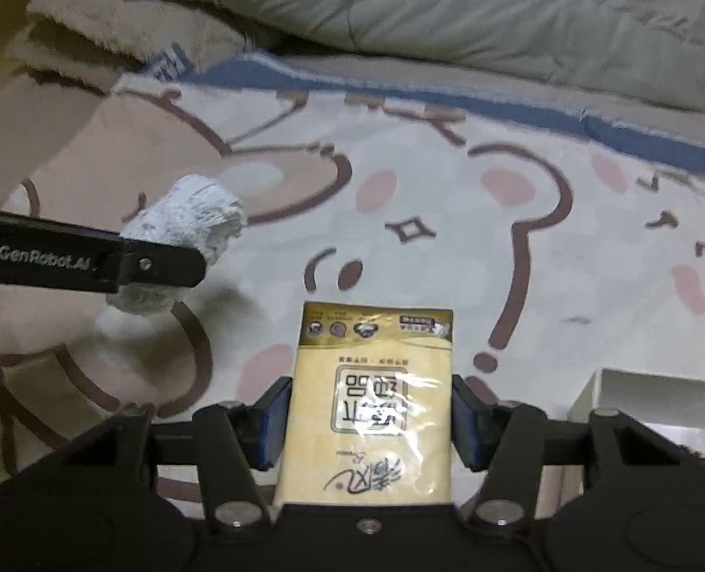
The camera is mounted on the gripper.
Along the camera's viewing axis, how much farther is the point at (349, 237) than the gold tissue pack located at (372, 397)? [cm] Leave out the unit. 20
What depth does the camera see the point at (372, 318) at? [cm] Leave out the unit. 13
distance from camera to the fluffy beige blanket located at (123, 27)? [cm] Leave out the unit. 50
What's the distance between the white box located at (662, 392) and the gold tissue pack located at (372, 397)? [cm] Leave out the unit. 17
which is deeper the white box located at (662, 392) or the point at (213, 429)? white box located at (662, 392)
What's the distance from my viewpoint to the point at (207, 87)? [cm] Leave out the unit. 45
